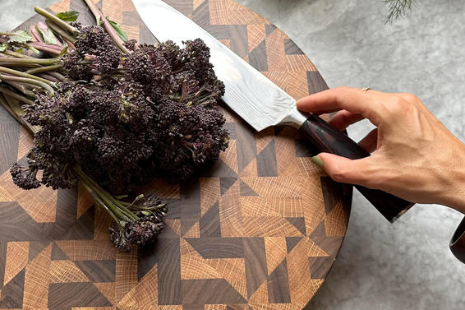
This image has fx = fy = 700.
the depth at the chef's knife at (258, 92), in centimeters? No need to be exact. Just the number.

64

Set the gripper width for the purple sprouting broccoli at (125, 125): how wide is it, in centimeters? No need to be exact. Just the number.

19

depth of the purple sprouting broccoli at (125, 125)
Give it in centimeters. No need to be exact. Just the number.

57

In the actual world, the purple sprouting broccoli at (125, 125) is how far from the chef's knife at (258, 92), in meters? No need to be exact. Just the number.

0.14

